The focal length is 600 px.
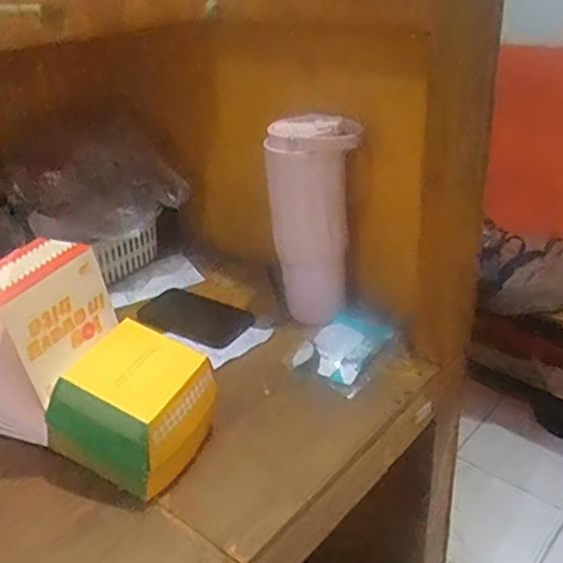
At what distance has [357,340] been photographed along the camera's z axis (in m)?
0.675

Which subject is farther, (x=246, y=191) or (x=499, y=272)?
(x=499, y=272)

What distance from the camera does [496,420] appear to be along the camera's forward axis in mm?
1704

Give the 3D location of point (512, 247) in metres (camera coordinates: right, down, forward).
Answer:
(0.537, -0.080, 1.388)

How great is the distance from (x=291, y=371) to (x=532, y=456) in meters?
1.321

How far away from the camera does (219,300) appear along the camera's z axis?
79.4 cm

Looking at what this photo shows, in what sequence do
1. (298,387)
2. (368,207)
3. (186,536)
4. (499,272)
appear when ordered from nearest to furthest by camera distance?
1. (186,536)
2. (298,387)
3. (368,207)
4. (499,272)

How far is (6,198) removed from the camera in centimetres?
80.3

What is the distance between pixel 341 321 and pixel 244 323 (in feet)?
0.423

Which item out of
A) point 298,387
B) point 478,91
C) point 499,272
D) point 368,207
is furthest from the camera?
point 499,272

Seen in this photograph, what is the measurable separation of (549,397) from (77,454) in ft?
4.525

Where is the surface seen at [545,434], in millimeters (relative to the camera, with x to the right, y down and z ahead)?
(728, 422, 1647)

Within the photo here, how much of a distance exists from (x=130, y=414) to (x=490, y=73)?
0.429 meters

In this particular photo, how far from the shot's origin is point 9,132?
789mm

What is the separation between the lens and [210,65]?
0.757 metres

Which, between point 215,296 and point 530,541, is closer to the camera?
point 215,296

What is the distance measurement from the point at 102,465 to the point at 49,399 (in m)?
0.074

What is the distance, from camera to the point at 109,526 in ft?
1.630

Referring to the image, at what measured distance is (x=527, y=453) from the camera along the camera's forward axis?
1.698 meters

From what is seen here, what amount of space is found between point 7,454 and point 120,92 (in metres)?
0.466

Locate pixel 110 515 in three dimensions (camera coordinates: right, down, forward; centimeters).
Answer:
(-14.6, 19.9, 50.7)

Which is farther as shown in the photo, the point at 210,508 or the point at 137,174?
the point at 137,174

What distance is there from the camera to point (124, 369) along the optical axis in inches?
20.12
